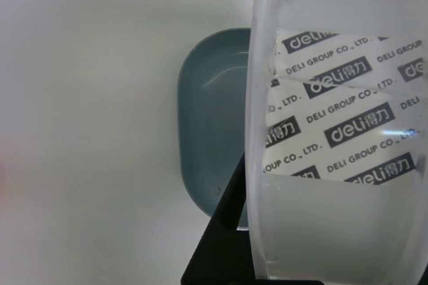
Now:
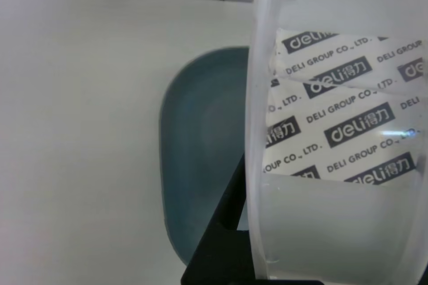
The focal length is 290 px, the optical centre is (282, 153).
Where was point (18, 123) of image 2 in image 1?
[39, 89]
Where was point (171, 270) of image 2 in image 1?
[170, 219]
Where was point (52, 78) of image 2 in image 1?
[67, 50]
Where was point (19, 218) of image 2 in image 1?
[40, 171]
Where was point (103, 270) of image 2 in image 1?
[111, 217]
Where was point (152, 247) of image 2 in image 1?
[154, 199]
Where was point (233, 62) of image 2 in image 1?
[226, 41]
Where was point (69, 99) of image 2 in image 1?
[83, 69]
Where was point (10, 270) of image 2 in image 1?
[33, 214]
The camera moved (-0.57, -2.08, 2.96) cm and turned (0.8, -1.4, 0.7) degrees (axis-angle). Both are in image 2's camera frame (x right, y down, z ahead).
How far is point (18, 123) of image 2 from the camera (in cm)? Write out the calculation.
Same point in image 1: (39, 89)
Lens distortion: small
With the camera's turn undone = (39, 89) rotated by (-0.8, 1.4, -0.7) degrees = (51, 97)
Disparity in x = 51 - 18 = 33 px
Pixels from centre = 51 - 282 = -231 px
Depth = (focal length × move right - pixels from centre × move ahead) / disparity = (290 × (-0.57) - (-231) × 2.96) / 33 = (-165.3 - (-683.76)) / 33 = 518.46 / 33 = 15.7 cm
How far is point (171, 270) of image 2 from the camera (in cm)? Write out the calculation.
Same point in image 1: (170, 219)
Lens distortion: small
With the camera's turn undone = (170, 219) rotated by (-0.8, 1.4, -0.7) degrees = (179, 224)
Disparity in y = 224 - 270 = -46 px
Pixels from centre = 224 - 153 = 71 px
Depth = (focal length × move down - pixels from centre × move ahead) / disparity = (290 × (-2.08) - 71 × 2.96) / (-46) = (-603.2 - 210.16) / (-46) = -813.36 / (-46) = 17.7 cm
